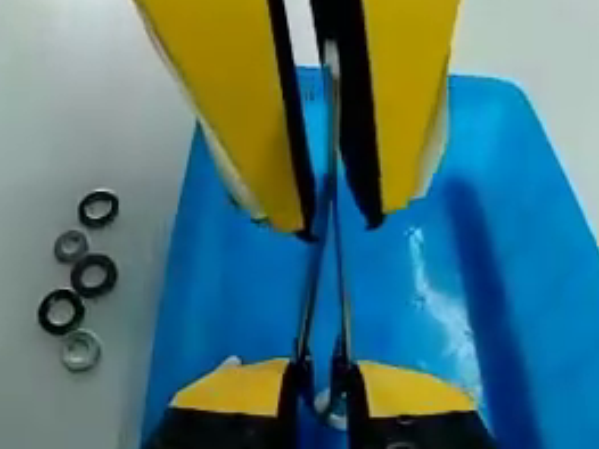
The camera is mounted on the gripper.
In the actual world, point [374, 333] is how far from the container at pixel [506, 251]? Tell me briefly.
Roughly 60 mm in a straight line.
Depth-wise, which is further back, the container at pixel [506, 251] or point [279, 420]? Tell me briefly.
The container at pixel [506, 251].
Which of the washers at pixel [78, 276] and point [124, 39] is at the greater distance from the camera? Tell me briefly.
That's point [124, 39].
